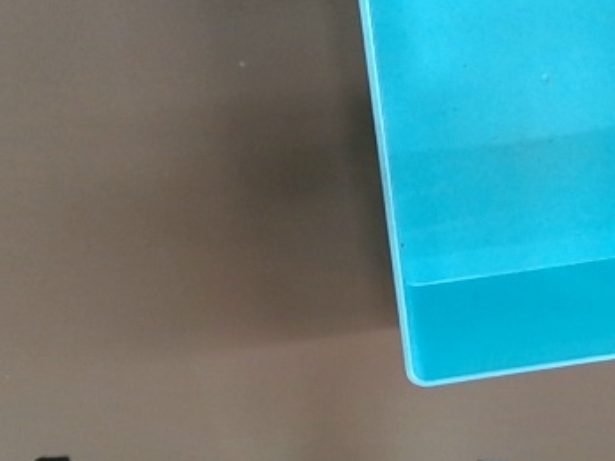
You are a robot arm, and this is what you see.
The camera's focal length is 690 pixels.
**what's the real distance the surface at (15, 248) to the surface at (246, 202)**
175 millimetres.

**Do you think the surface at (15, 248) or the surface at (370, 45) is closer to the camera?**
The surface at (370, 45).

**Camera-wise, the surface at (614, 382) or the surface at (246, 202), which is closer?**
The surface at (246, 202).

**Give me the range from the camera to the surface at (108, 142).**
466 millimetres.

